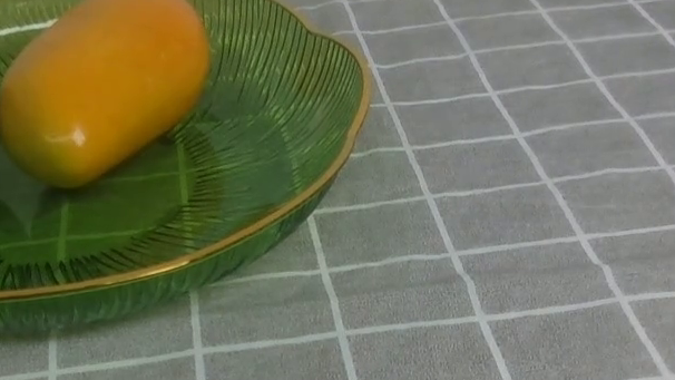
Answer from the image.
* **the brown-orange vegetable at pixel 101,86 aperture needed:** 6.0 centimetres
